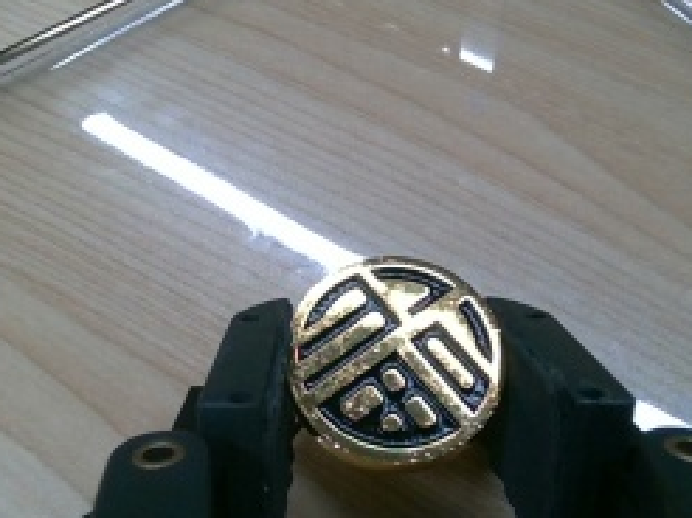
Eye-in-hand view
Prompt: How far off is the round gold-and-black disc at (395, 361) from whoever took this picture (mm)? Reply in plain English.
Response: The distance between the lens and the round gold-and-black disc at (395, 361) is 82 millimetres.

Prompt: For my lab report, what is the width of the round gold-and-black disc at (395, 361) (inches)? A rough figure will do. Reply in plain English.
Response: From the image, the width of the round gold-and-black disc at (395, 361) is estimated at 1 inch.

